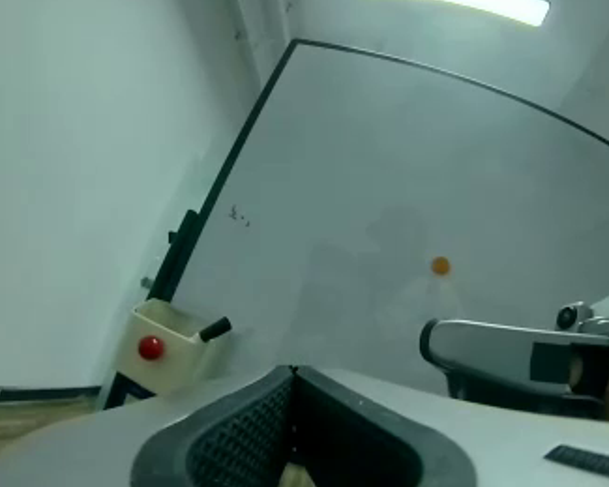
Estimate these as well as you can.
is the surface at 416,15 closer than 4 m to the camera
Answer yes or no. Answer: Yes.
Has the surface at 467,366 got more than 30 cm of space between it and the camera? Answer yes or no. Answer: No.
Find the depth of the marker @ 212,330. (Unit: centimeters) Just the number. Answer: 33.9
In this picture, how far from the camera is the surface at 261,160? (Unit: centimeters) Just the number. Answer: 54.9
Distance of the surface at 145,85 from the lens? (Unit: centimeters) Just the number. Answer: 164.0
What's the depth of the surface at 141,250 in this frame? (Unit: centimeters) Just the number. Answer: 213.3
